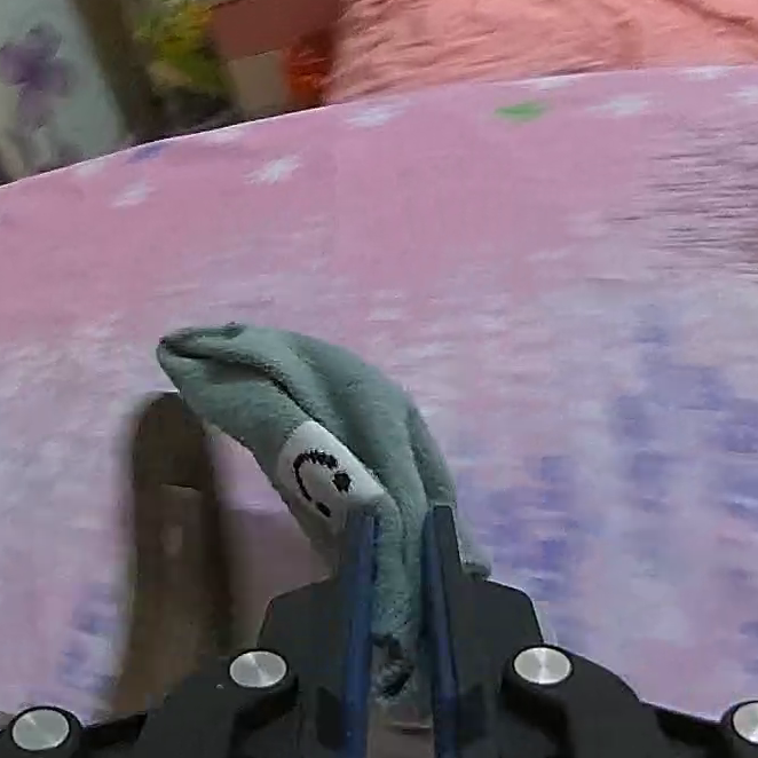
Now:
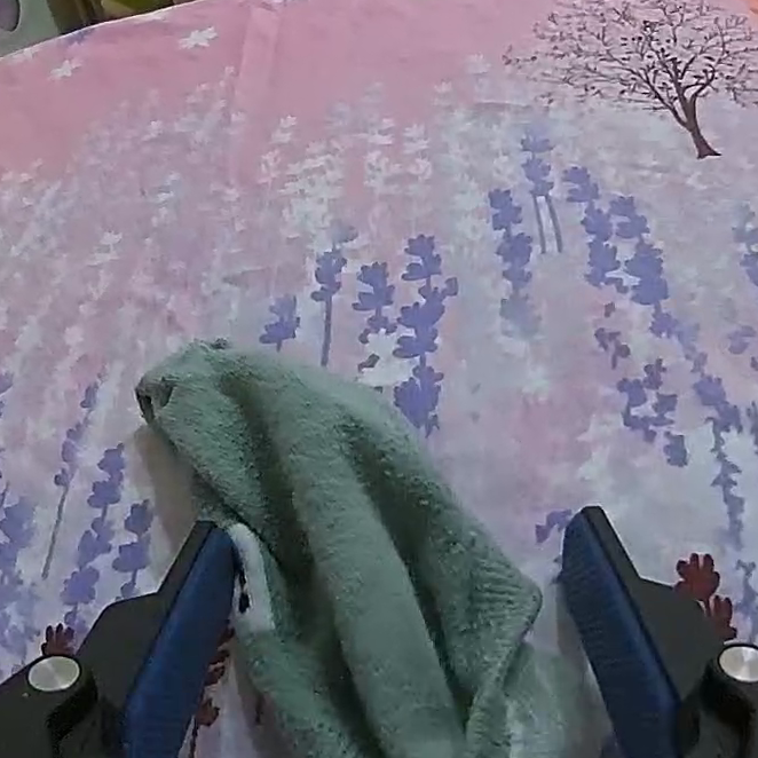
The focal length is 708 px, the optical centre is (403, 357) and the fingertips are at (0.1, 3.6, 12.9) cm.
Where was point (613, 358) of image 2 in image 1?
[750, 602]
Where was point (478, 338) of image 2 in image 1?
[617, 582]
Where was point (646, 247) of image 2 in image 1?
out of view
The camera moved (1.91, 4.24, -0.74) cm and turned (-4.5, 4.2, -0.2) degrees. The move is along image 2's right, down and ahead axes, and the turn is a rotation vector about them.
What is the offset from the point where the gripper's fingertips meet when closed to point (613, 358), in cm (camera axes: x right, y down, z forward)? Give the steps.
Same point in image 1: (750, 602)
Lens distortion: too large to triangulate
Depth ≈ 15.1 cm
Right of the camera = (x - centre x) · depth / focal length = (613 - 403) · 15.1 / 708 = 4.5 cm
Down from the camera = (y - centre y) · depth / focal length = (358 - 357) · 15.1 / 708 = 0.0 cm
Offset = (right, down, depth) - fingertips = (4.5, 0.0, 15.1) - (0.1, 3.6, 12.9) = (4.4, -3.6, 2.2) cm
Between the fingers? no
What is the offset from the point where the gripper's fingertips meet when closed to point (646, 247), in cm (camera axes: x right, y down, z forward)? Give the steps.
Same point in image 1: out of view, so can't triangulate
Depth ≈ 17.1 cm
Right of the camera ≈ 6.2 cm
Down from the camera ≈ -2.8 cm
Offset = (right, down, depth) - fingertips = (6.2, -2.8, 17.1) - (0.1, 3.6, 12.9) = (6.1, -6.4, 4.2) cm
Between the fingers? no
